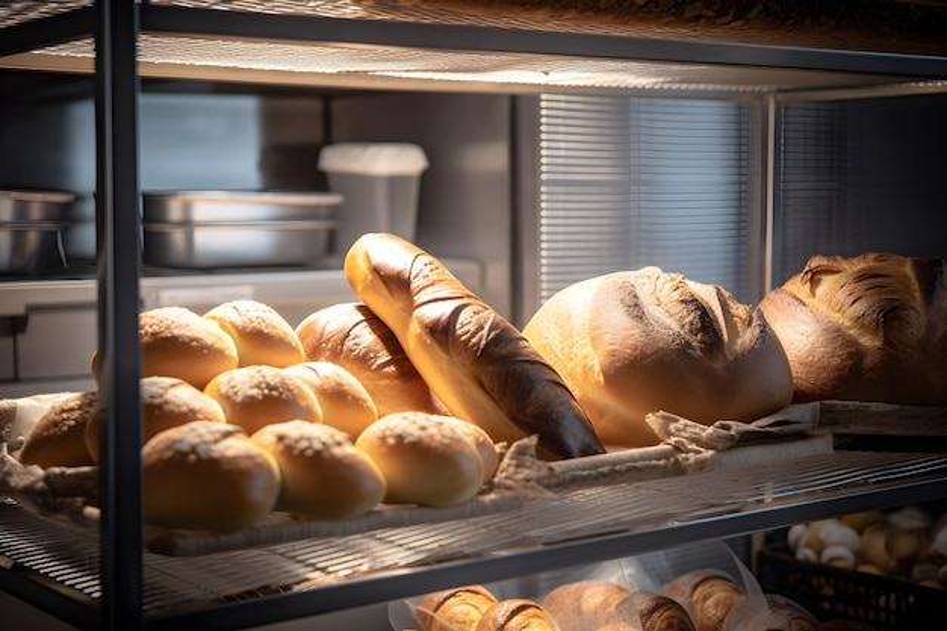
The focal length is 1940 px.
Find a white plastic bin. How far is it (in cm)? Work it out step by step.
Pixel: (374, 188)
Edge pixels: (344, 254), (380, 142)
Apparent size = √((380 − 344)² + (254 − 142)²) = 118 px
True size ≈ 17.8 cm
Distance = focal length × true size ÷ apparent size = 1940 × 17.8 ÷ 118 = 292.6 cm
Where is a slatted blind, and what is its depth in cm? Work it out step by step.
Pixel: (642, 189)
Edge pixels: (540, 180), (746, 197)
Apparent size = √((746 − 540)² + (197 − 180)²) = 207 px
True size ≈ 32.3 cm
Distance = focal length × true size ÷ apparent size = 1940 × 32.3 ÷ 207 = 302.7 cm
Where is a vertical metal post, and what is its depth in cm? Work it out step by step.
Pixel: (770, 188)
Edge pixels: (769, 291), (772, 94)
Apparent size = √((772 − 769)² + (291 − 94)²) = 197 px
True size ≈ 23.2 cm
Distance = focal length × true size ÷ apparent size = 1940 × 23.2 ÷ 197 = 228.5 cm
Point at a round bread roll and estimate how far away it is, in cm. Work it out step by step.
Pixel: (660, 353)
Edge pixels: (524, 329), (790, 374)
Apparent size = √((790 − 524)² + (374 − 329)²) = 270 px
True size ≈ 25.9 cm
Distance = focal length × true size ÷ apparent size = 1940 × 25.9 ÷ 270 = 186.1 cm
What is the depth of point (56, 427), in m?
1.684
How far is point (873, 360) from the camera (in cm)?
194.3
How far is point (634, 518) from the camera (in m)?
1.750
